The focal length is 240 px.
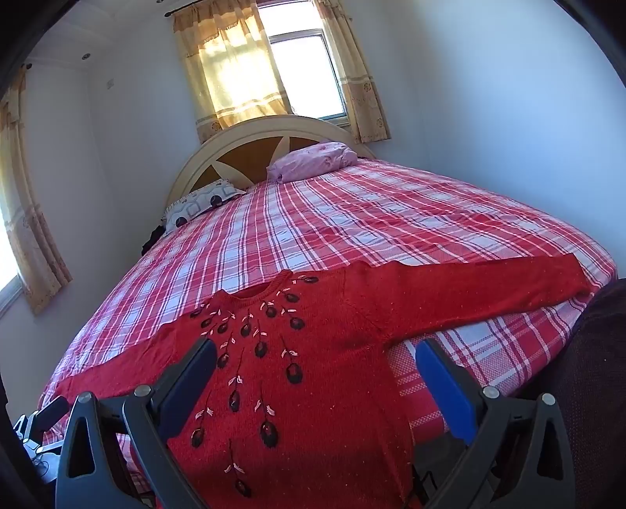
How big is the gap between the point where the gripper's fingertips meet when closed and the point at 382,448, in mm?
155

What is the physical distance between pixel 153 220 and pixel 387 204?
2090 millimetres

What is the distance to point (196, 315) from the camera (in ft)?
1.45

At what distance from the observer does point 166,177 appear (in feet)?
5.63

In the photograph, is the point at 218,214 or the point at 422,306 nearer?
the point at 422,306

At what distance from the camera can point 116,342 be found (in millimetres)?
435

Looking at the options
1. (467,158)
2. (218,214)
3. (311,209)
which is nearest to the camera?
(311,209)

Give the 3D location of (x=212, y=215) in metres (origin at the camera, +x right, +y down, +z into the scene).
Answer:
(-0.605, -0.315, 1.299)

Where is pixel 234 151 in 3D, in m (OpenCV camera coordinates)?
(-0.652, -0.956, 1.710)

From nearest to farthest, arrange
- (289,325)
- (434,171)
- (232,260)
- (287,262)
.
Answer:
1. (289,325)
2. (287,262)
3. (232,260)
4. (434,171)

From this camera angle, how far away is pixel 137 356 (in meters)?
0.37

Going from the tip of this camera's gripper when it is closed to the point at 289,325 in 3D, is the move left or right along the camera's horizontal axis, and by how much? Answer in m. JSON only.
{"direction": "left", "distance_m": 0.039}

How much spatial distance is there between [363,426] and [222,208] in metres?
1.45

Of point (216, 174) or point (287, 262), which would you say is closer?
point (287, 262)

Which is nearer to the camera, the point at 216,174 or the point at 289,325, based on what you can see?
the point at 289,325

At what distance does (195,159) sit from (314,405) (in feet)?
6.73

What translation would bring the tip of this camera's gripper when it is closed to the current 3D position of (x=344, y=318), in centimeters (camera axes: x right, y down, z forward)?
(3.8, 3.0, 19.0)

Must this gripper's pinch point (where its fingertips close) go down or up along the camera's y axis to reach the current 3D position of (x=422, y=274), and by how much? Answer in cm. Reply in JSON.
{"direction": "up", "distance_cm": 2.8}

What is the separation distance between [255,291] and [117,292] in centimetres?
73.5

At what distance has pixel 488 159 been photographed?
123.4 centimetres

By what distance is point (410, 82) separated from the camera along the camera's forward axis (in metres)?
1.60

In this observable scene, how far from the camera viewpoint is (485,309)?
0.26 meters

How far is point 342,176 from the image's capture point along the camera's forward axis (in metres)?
1.26

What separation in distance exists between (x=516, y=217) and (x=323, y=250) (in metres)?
0.51

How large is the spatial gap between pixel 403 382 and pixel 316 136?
1937 mm

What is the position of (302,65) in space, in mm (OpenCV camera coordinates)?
(-109, -1771, 1523)

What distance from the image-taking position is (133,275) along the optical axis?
2.715 feet
